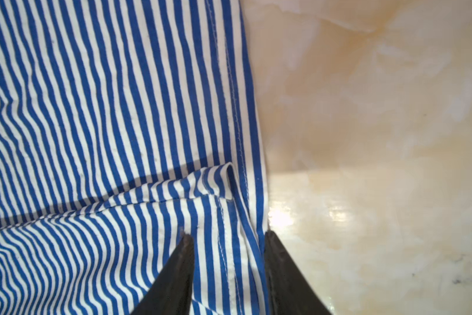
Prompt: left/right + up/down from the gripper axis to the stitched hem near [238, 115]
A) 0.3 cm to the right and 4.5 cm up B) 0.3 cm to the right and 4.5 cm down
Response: A

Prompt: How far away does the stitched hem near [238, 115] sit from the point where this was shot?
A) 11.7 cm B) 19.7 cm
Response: A

